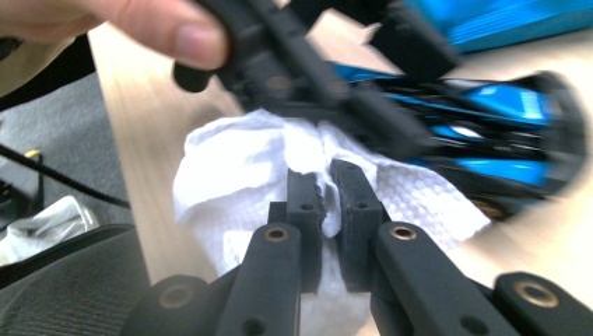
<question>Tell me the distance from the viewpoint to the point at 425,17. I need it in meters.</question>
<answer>0.187 m.</answer>
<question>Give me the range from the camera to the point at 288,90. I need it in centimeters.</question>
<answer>9.7 cm.</answer>
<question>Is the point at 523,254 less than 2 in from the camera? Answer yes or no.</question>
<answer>No.</answer>
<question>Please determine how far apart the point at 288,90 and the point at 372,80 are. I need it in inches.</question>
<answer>3.0 in.</answer>
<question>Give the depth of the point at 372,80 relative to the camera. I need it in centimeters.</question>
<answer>15.8 cm.</answer>
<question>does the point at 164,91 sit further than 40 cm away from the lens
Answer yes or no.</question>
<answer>No.</answer>
